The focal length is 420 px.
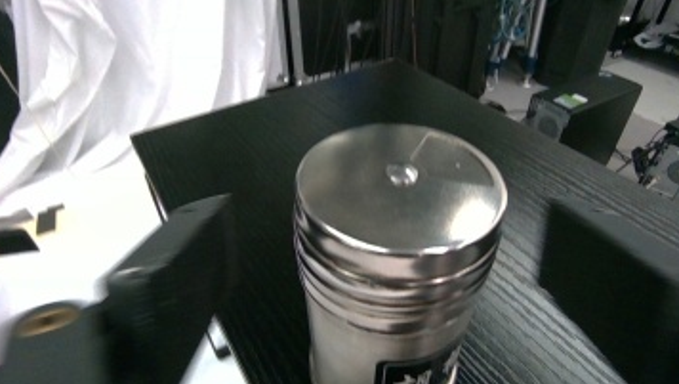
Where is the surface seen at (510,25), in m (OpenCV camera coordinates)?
(0.812, -0.789, 1.954)

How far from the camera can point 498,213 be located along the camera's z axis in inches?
2.84

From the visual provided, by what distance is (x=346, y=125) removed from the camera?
0.250 metres

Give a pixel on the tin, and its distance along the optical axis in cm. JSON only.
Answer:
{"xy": [401, 205], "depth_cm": 7.4}

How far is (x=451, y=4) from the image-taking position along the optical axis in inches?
67.38

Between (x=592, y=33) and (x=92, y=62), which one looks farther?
(x=592, y=33)

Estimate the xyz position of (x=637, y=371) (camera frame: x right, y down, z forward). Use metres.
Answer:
(0.048, 0.029, 0.065)

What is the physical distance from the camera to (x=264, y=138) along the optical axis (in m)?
0.240

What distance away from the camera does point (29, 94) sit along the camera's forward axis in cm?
144.8

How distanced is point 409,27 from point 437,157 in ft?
4.291

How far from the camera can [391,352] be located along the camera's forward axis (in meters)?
0.084

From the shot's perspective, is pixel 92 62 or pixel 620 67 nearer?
pixel 92 62

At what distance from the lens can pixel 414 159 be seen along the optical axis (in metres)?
0.084

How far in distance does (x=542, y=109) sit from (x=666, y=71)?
5.159 feet

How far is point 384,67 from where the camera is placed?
1.026 feet

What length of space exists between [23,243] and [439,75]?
1.801 meters

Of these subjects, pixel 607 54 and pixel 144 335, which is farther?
pixel 607 54

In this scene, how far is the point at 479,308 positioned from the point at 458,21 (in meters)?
1.864
